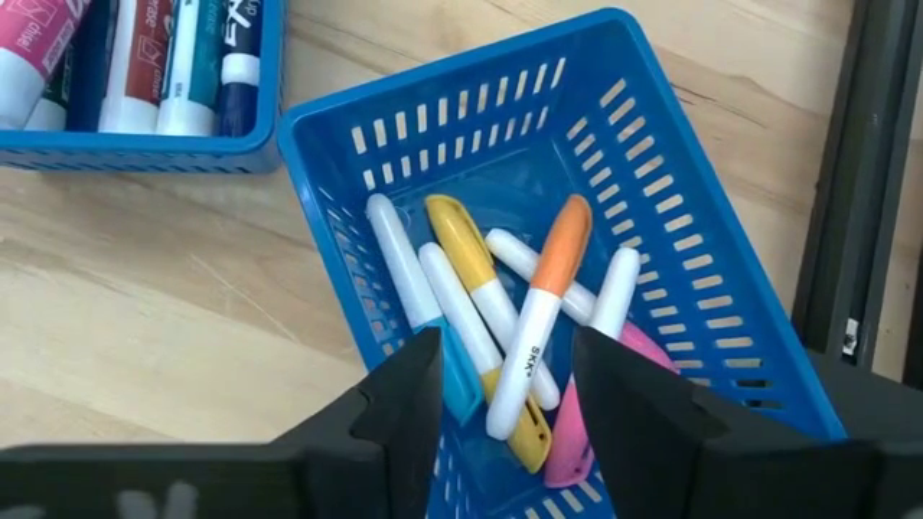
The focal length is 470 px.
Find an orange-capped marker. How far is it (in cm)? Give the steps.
Pixel: (568, 237)
Opposite edges: (490, 434), (584, 199)
Span in the image = √((584 - 490)² + (434 - 199)²) = 253 px
True span ≈ 8.8 cm
Distance from the camera = focal length · true span / span in the image = 470 · 8.8 / 253 = 16.3 cm
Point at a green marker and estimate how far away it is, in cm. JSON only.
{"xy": [193, 65], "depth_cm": 16.2}
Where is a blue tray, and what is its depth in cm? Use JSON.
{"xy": [540, 117], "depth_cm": 18.0}
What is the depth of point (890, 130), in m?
0.198
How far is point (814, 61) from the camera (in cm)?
22.0
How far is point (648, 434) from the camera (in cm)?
7.1
